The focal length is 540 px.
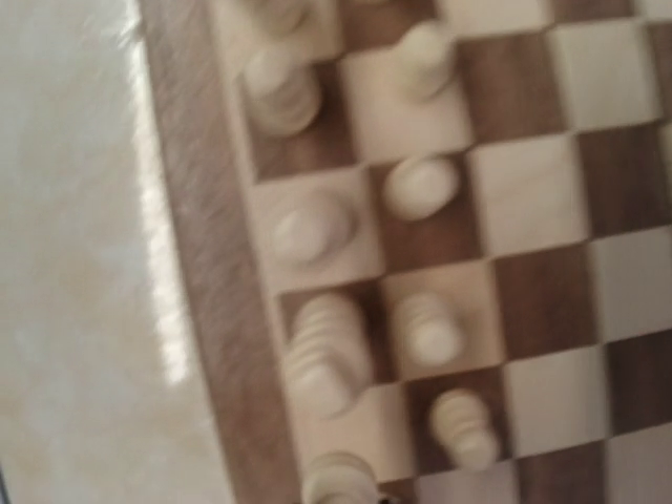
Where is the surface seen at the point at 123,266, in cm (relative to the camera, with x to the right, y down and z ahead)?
(-7.0, 0.5, 17.3)

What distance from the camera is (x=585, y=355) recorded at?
145 mm

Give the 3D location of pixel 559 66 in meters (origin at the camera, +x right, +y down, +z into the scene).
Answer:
(0.064, -0.052, 0.138)

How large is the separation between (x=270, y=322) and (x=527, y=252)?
0.074 meters

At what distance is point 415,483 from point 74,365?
0.401ft

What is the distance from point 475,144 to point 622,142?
0.143 ft

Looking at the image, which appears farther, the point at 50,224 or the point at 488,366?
the point at 50,224

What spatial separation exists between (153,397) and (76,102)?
0.343 ft

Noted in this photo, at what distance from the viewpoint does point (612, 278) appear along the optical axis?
14.3 centimetres

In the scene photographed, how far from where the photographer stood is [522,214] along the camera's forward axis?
142 mm

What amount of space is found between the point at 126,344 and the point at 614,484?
0.545 ft

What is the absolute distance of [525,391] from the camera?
0.480 ft

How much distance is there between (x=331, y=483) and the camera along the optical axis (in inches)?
4.01

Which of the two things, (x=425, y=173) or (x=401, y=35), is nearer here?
(x=425, y=173)

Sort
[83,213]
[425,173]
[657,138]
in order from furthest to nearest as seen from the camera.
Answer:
[83,213], [657,138], [425,173]

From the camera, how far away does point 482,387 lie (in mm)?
147

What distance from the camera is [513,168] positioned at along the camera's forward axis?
0.463 feet

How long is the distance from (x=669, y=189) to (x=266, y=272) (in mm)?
119

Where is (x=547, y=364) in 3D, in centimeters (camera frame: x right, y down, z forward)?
(6.2, 3.2, 14.5)

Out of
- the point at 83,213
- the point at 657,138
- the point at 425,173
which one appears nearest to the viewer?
the point at 425,173

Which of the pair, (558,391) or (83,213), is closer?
(558,391)

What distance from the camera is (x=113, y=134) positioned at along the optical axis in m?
0.169

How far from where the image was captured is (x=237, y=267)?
14.7cm
